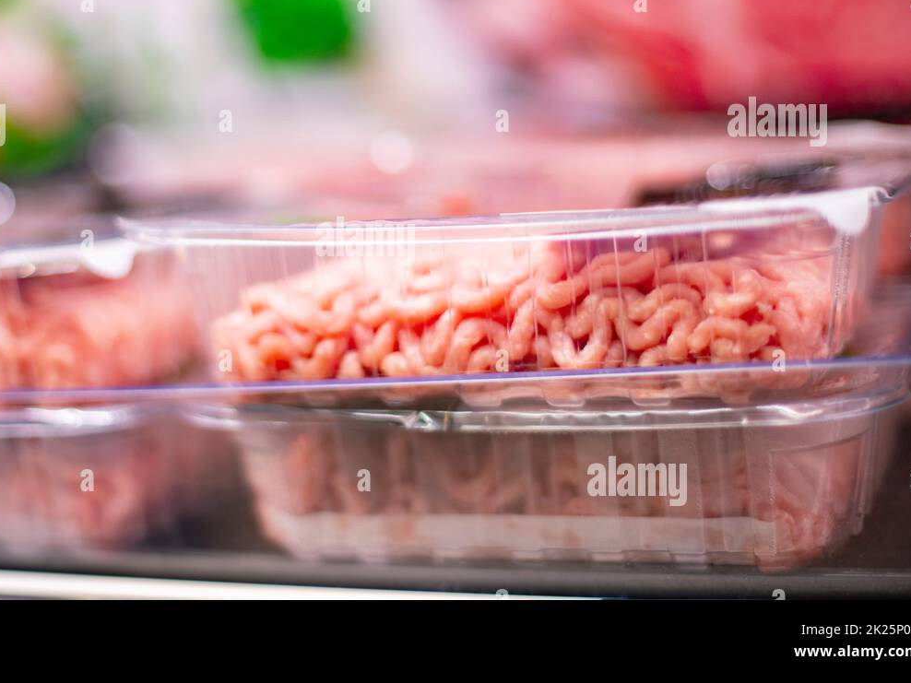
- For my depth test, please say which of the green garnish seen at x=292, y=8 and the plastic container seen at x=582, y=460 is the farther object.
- The green garnish
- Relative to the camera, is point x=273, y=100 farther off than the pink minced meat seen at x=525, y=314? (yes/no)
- Yes
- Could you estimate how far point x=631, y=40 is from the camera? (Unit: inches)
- 23.6 inches
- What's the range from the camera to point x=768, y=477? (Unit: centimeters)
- 36.7 centimeters
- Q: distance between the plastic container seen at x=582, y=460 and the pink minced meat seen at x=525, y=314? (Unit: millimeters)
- 42 millimeters
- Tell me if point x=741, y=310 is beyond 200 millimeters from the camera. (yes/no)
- Yes
